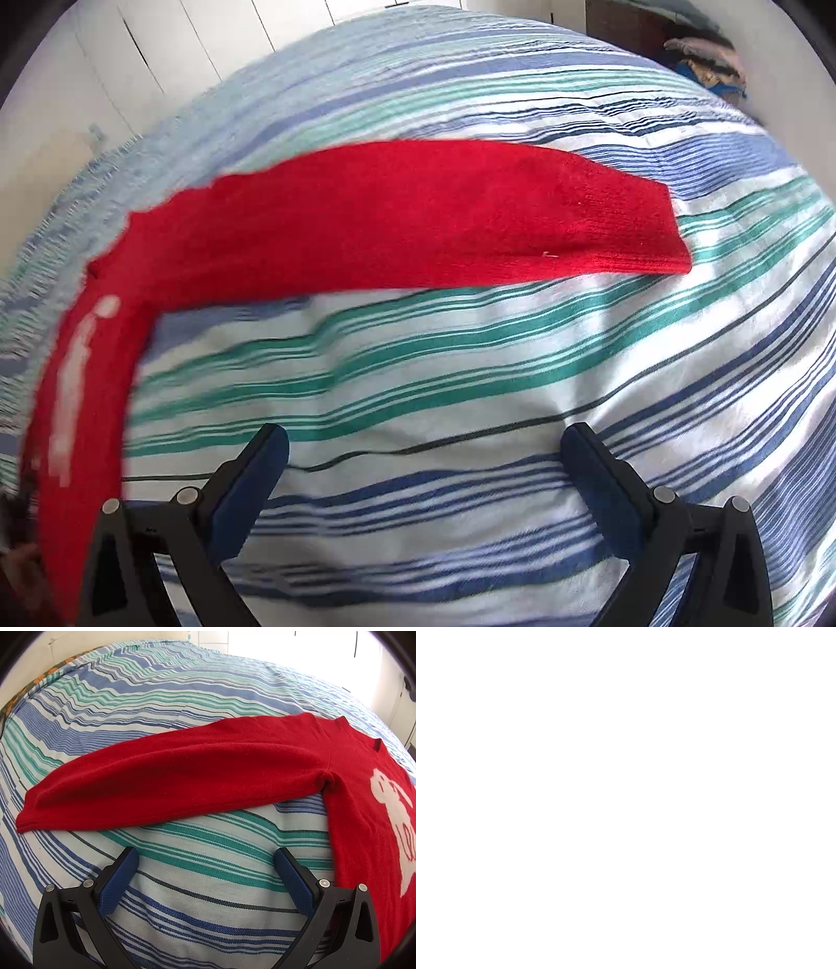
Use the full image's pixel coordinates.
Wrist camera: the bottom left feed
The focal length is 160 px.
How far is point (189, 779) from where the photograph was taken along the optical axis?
10.6cm

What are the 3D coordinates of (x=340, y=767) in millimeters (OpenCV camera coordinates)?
(141, -38, 124)

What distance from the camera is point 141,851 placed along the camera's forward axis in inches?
3.38

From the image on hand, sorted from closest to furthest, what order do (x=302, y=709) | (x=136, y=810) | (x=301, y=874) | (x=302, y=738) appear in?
(x=301, y=874), (x=136, y=810), (x=302, y=738), (x=302, y=709)

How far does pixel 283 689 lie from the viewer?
0.964 feet

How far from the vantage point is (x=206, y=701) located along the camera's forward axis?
0.670ft

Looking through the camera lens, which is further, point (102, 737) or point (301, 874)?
point (102, 737)

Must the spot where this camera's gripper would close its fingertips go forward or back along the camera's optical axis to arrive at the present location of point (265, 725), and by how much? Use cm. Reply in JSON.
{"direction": "forward", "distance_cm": 3.1}

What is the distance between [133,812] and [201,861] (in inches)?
2.11

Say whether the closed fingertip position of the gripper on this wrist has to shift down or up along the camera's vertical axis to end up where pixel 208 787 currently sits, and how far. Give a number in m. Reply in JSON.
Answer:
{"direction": "up", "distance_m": 0.046}

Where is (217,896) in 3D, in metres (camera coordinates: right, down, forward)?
(0.005, 0.048, 0.072)

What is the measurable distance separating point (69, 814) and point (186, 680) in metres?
0.344

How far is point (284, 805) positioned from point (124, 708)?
0.875ft

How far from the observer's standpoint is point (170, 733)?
14.7 cm

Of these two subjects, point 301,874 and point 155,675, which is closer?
point 301,874

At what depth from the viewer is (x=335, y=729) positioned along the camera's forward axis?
0.602 feet

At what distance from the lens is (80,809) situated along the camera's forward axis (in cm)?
9.6

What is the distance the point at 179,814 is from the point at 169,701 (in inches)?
7.92

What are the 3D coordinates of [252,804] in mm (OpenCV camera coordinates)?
(29, 1, 102)

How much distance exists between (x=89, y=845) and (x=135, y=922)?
0.058 metres

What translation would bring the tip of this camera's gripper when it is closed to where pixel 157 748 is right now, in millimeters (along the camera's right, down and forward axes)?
(-45, -84, 4)

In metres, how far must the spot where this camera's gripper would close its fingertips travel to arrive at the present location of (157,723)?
0.145

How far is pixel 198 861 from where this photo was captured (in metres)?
0.083

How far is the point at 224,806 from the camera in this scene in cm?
10.0

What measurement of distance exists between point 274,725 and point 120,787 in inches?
6.84

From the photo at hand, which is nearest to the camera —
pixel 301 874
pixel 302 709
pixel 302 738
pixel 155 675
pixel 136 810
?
pixel 301 874
